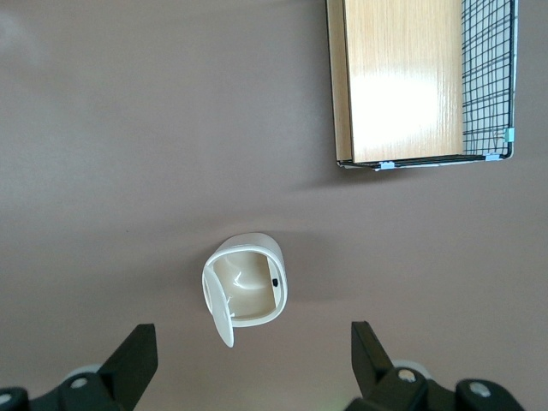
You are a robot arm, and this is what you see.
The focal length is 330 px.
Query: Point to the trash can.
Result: (257,287)
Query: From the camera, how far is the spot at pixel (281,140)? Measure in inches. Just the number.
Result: 24.5
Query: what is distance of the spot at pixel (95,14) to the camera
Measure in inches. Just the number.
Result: 23.5
